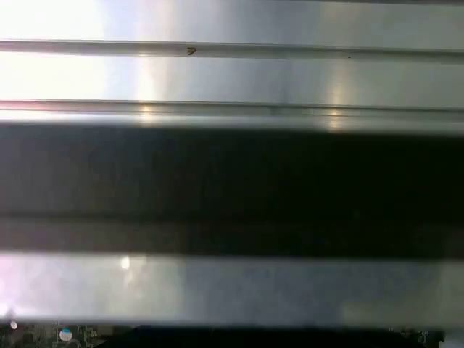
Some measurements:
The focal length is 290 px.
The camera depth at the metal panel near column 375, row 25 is 19.6 cm.
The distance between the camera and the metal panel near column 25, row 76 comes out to 19.7 cm.
